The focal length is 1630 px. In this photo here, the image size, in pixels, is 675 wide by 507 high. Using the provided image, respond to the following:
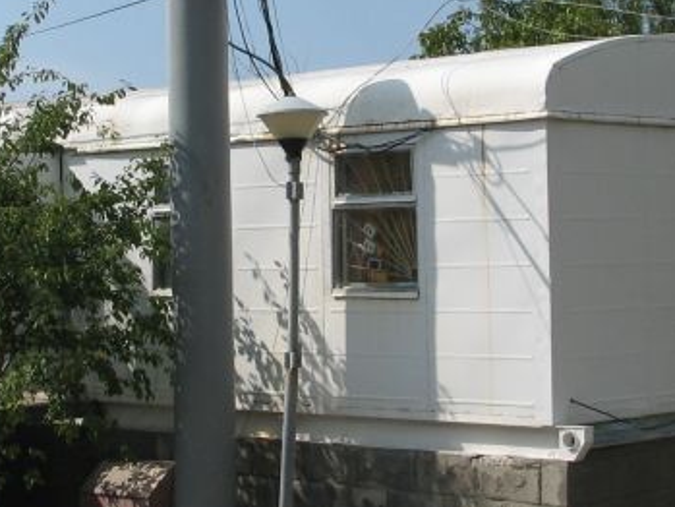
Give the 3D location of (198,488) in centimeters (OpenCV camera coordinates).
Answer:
(-95, 160, 1118)

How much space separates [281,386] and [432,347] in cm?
133

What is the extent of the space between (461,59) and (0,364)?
3.91m

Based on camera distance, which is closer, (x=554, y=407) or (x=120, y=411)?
(x=554, y=407)

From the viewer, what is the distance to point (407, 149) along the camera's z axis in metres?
11.2

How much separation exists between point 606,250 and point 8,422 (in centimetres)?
429

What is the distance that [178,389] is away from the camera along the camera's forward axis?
11.3 metres

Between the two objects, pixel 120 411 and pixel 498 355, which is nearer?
pixel 498 355

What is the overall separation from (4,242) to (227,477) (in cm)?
222

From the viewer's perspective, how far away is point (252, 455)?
11888mm

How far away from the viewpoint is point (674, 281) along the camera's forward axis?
37.8 ft

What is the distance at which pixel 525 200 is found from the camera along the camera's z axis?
10.5m

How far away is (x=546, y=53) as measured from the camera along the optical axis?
1081 centimetres

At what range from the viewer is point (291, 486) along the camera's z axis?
31.3 ft

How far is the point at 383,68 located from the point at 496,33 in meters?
13.0

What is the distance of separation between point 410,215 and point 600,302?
1.39 metres

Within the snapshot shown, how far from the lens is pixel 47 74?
11894 mm

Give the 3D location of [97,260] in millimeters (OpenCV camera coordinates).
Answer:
(-1681, 48, 11385)

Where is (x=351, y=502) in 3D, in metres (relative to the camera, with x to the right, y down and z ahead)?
(0.09, 1.71, 11.36)

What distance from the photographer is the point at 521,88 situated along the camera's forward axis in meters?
10.6

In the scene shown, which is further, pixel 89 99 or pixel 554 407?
pixel 89 99
